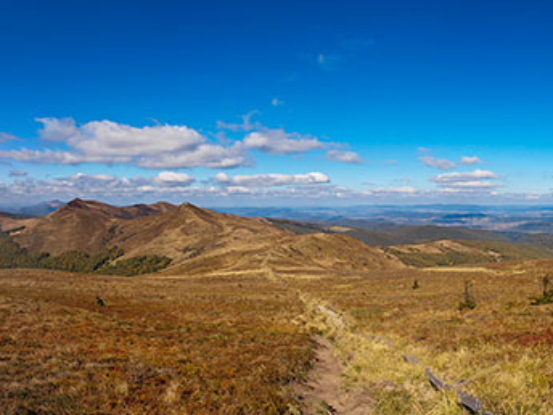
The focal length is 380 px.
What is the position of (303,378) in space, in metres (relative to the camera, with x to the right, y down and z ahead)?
(1.04, 8.05, 17.93)

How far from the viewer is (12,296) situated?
35998 mm

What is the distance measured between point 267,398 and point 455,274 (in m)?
76.2

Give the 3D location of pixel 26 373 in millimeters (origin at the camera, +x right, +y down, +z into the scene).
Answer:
(-9995, 6721, 13087)

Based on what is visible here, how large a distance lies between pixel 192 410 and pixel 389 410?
649 centimetres

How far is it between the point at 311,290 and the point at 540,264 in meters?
45.0

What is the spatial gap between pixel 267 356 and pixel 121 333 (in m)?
11.6

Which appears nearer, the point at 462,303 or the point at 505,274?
the point at 462,303

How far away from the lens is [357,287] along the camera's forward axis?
6581 cm

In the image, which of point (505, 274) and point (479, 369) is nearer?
point (479, 369)

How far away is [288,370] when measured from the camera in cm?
1825

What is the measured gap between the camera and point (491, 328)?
938 inches

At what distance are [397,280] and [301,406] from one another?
6159 cm

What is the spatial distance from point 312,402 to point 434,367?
6.23 meters

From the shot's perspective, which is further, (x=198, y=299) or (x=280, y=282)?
(x=280, y=282)

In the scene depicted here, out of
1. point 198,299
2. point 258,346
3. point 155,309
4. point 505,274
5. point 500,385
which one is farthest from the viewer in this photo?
point 505,274

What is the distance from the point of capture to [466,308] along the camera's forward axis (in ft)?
109

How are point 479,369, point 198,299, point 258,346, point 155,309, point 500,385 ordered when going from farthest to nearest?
1. point 198,299
2. point 155,309
3. point 258,346
4. point 479,369
5. point 500,385

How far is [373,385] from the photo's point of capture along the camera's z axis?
55.6 feet

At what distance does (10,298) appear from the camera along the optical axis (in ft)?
111

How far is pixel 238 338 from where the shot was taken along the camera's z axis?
1025 inches

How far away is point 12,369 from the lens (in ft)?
43.6

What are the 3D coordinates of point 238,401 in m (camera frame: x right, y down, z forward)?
(-1.43, 6.87, 13.03)
